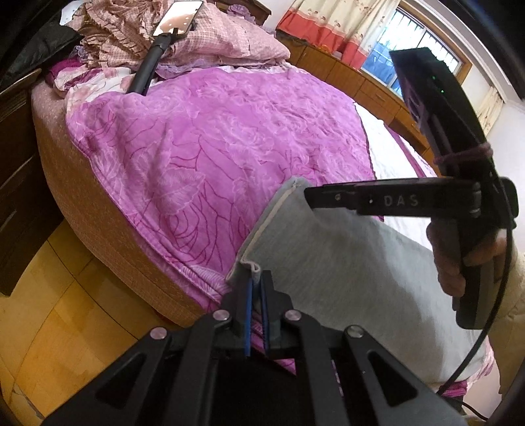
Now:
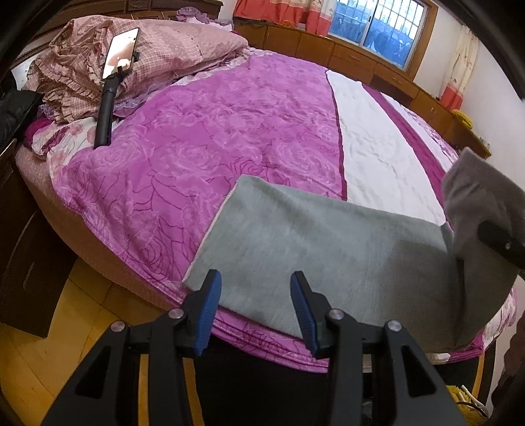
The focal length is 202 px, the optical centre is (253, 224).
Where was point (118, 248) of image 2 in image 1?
[129, 207]
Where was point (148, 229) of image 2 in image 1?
[185, 191]
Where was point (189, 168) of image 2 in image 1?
[243, 141]
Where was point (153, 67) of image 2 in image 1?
[206, 42]
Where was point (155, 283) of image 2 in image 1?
[176, 264]
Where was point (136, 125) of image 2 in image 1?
[181, 86]
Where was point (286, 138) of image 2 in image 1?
[330, 148]
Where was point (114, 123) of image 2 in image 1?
[153, 80]
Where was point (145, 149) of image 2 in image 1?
[188, 110]
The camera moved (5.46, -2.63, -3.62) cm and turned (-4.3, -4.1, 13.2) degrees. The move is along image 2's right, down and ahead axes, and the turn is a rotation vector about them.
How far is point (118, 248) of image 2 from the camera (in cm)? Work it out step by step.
Same point in image 1: (129, 207)
Lens distortion: too large to triangulate
Depth ≈ 17.3 cm
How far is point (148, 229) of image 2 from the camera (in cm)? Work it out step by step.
Same point in image 1: (185, 191)
Lens distortion: too large to triangulate
Depth ≈ 16.7 cm
